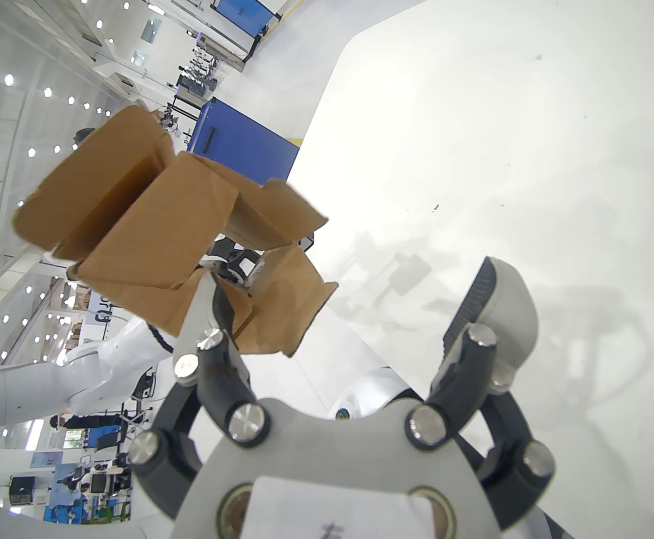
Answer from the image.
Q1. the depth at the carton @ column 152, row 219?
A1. About 0.118 m

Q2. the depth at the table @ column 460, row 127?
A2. About 0.323 m

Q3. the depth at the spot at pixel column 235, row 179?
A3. About 0.139 m

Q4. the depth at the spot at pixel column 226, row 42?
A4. About 4.561 m

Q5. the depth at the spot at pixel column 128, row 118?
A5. About 0.107 m

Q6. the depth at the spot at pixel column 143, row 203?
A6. About 0.116 m

